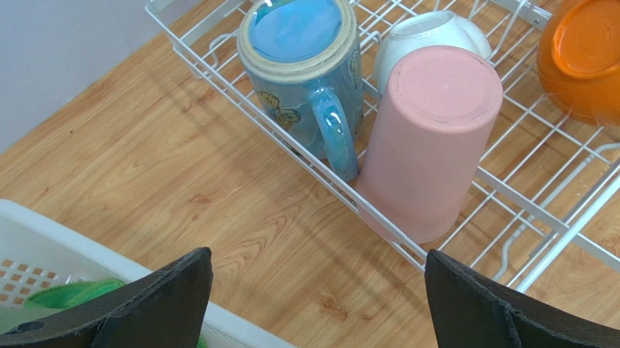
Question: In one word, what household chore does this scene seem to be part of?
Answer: dishwashing

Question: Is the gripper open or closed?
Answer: open

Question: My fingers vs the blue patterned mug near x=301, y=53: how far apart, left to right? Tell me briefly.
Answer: Probably 1.3 centimeters left.

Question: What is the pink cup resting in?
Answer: a white wire rack

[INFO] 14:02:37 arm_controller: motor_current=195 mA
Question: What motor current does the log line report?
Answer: The log line reports a motor current of 195 mA.

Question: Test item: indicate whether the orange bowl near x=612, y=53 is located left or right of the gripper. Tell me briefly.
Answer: I'm going with right.

